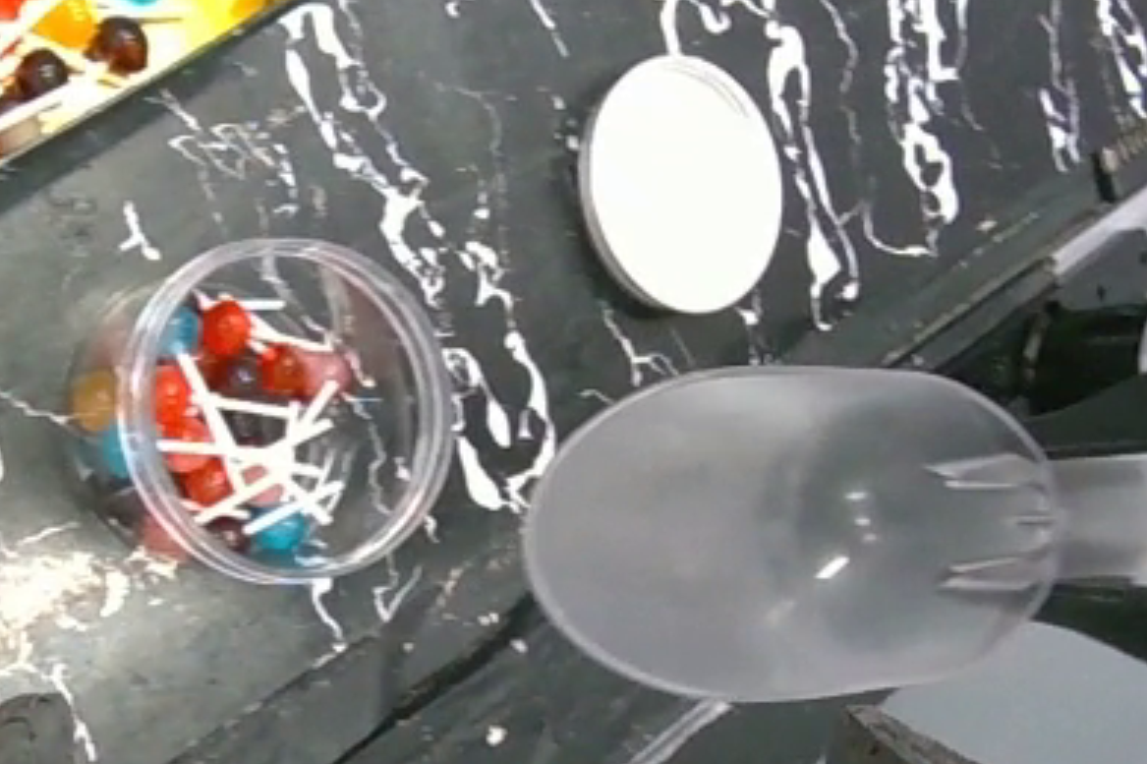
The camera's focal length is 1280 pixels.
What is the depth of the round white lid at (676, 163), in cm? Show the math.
True span ≈ 8.8 cm
Edge pixels: (663, 56), (696, 313)
Apparent span = √((696 − 663)² + (313 − 56)²) = 259 px
Depth = focal length × true span ÷ apparent span = 1280 × 8.8 ÷ 259 = 43.5 cm
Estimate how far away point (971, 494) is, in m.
0.246
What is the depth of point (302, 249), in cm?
30.9
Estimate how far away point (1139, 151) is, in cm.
60.9
